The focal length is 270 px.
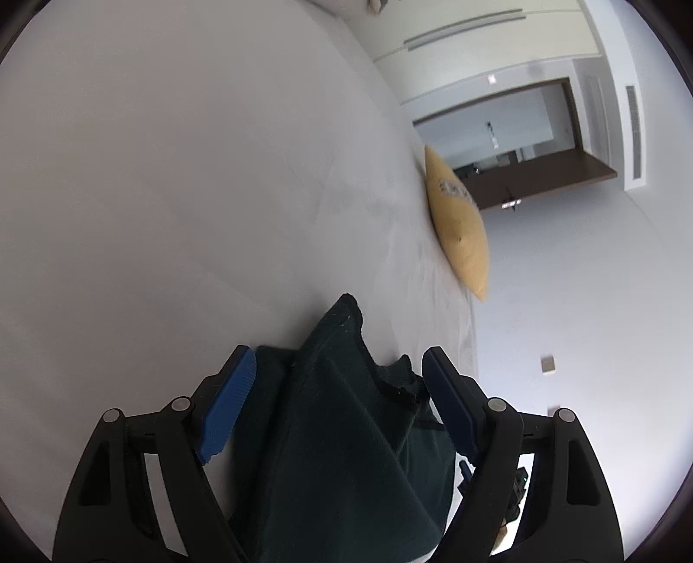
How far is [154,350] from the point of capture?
3.85 inches

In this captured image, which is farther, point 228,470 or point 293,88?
point 293,88

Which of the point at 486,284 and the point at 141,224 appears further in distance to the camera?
the point at 486,284

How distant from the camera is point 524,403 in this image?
3.988ft

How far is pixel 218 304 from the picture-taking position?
5.23 inches

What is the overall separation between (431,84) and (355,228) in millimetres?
1730

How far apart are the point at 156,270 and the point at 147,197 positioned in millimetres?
39

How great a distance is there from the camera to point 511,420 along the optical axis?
0.055 metres

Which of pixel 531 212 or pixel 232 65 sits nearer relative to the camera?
pixel 232 65

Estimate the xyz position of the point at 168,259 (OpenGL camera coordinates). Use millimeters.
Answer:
(-82, 10, -113)

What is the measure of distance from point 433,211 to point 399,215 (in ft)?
0.933

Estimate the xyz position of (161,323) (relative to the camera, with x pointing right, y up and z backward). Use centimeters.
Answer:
(-8.0, -2.0, -10.4)

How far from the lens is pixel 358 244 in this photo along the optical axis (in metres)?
0.277

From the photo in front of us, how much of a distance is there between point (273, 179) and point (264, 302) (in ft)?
0.313

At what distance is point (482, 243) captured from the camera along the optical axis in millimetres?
666

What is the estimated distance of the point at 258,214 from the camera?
0.560 ft

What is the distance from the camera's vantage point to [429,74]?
4.206ft

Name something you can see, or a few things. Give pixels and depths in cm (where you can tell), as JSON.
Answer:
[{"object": "yellow cushion", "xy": [459, 230], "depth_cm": 59.5}, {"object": "white bed sheet", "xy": [195, 195], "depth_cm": 13.2}, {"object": "dark doorway", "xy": [520, 160]}, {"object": "dark green-blue garment", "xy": [342, 416], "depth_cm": 18.2}]
